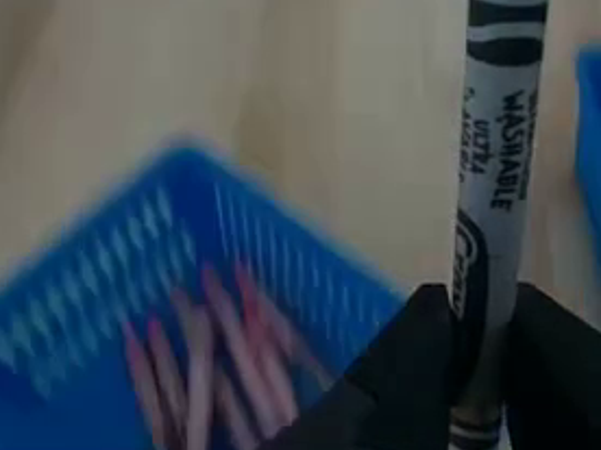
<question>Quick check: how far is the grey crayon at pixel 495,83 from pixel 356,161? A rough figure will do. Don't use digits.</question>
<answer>Ten inches.</answer>
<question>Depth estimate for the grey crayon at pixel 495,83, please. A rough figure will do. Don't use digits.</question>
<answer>Three inches.</answer>
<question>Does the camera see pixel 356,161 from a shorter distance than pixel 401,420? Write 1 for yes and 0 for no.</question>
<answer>0</answer>
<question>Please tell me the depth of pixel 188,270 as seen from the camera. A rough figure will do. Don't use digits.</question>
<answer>Twelve inches.</answer>
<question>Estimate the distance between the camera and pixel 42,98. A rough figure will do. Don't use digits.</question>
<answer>Fourteen inches.</answer>
